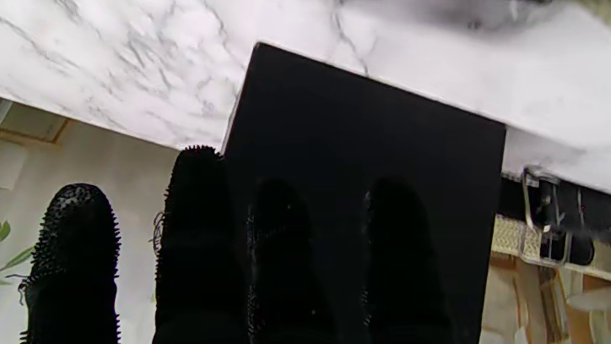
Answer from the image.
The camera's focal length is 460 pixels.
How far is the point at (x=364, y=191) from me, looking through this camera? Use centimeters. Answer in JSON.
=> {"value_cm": 22.2}
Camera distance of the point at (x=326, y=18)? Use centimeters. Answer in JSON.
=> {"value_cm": 19.2}
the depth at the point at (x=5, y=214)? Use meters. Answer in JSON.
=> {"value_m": 0.575}
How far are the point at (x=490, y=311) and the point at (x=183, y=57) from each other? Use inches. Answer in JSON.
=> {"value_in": 31.7}
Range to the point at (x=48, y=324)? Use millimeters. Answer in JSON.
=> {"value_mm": 94}
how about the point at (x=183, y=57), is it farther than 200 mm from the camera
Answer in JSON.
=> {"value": true}
